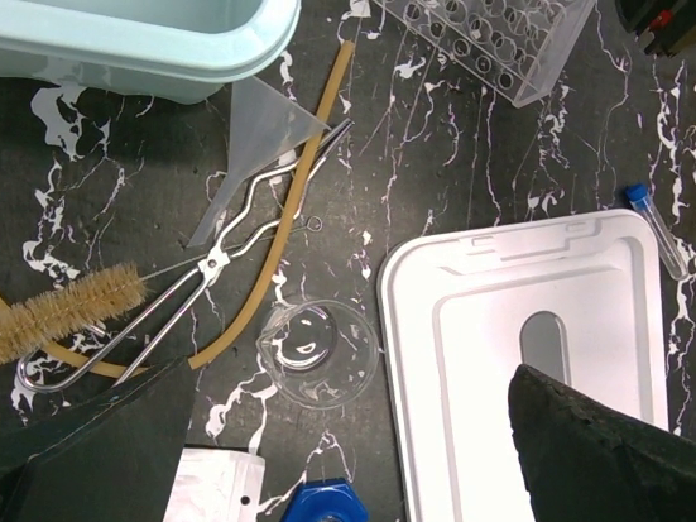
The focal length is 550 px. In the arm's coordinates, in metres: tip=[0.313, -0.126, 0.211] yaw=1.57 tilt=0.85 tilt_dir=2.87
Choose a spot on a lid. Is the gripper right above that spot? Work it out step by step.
Lid: at (533, 293)
Where the gripper would land: (259, 315)
Gap right in the image ≈ 0.184 m
Gap up in the image ≈ 0.013 m
Image right, in the arm's axes = (cos(yaw), sin(yaw)) = (cos(1.57), sin(1.57)) = (0.001, 1.000)
Image up, in the arm's axes = (-sin(yaw), cos(yaw)) = (-1.000, 0.001)
Move = gap right × image right + gap up × image up = 0.184 × (0.001, 1.000) + 0.013 × (-1.000, 0.001) = (-0.013, 0.184) m
Target = tip + move = (0.313, -0.126) + (-0.013, 0.184) = (0.300, 0.058) m
Length of the move = √((-0.013)² + 0.184²) = 0.184 m
Lined up (within 0.02 m)? 0.184 ≥ 0.02, so no
